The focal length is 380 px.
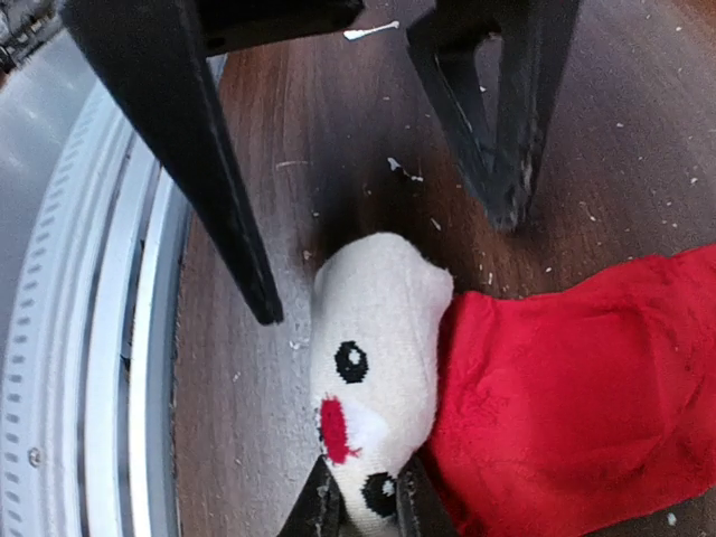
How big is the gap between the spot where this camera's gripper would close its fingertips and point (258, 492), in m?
0.041

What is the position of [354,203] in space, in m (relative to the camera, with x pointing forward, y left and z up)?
(0.139, 0.003, 0.023)

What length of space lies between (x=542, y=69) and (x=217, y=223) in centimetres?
7.8

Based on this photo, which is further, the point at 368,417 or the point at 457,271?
the point at 457,271

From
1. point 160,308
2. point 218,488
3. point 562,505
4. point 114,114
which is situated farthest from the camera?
point 114,114

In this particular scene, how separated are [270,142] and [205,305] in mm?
78

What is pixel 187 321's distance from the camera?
0.135m

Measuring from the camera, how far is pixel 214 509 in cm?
10.4

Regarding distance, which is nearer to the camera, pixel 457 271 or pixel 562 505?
pixel 562 505

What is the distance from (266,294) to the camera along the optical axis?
76 mm

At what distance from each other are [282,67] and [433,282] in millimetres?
160

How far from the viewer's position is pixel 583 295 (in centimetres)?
9.3

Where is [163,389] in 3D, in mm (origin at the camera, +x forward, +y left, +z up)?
(127, 76, -48)

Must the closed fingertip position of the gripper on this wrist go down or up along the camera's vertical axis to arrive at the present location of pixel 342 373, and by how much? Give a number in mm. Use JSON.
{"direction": "up", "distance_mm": 31}

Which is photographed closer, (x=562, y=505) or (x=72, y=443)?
(x=562, y=505)

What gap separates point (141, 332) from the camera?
0.137m

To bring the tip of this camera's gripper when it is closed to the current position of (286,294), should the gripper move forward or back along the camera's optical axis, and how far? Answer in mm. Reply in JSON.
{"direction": "forward", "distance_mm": 38}

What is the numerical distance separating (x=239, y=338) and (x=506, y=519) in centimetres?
10.1

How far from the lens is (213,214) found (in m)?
0.062

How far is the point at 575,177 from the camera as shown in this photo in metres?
0.124

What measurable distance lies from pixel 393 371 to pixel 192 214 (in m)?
0.122

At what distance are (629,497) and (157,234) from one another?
0.198 meters

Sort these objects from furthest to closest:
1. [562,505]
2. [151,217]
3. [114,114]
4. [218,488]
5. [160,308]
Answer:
[114,114] > [151,217] > [160,308] > [218,488] > [562,505]

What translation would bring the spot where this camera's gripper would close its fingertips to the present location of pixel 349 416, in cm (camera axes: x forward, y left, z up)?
(-1.6, 0.4, 2.3)

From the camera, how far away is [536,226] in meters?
0.120

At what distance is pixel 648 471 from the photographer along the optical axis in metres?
0.066

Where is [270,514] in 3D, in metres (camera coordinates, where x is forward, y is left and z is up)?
(0.101, 0.030, -0.079)
